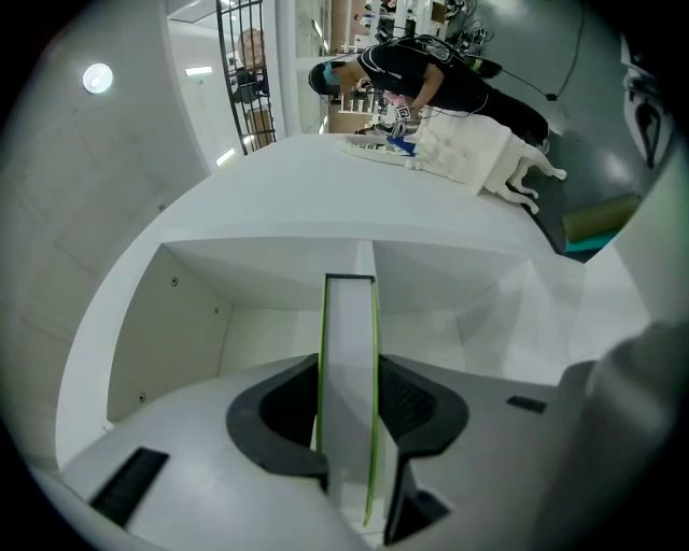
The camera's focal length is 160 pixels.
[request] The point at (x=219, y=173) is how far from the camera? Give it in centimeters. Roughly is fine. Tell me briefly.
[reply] From the lens, the point at (x=219, y=173) is about 82 cm away.
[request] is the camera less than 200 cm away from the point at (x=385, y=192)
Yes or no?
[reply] yes
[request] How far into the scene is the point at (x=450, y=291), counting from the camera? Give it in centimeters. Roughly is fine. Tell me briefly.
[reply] The point at (x=450, y=291) is at a depth of 29 cm.
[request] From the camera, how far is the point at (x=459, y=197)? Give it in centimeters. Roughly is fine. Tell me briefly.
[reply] The point at (x=459, y=197) appears at a camera distance of 73 cm.
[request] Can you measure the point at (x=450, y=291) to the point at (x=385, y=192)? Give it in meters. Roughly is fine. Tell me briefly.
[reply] The Euclidean distance from the point at (x=450, y=291) to the point at (x=385, y=192) measures 0.56 m.
